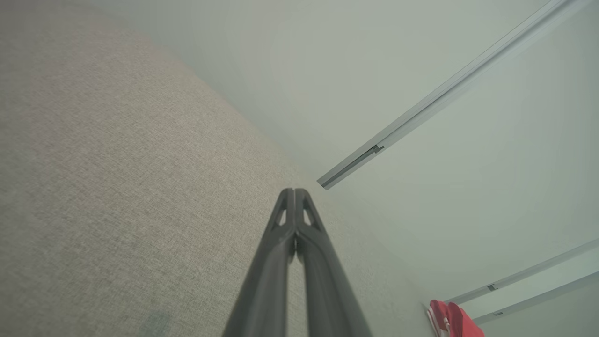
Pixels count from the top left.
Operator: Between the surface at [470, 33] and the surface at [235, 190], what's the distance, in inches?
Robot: About 30.2 inches, straight-line.
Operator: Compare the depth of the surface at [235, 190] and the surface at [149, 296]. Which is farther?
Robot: The surface at [235, 190] lies farther out.
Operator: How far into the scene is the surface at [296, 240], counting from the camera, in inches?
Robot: 3.2 inches, roughly.
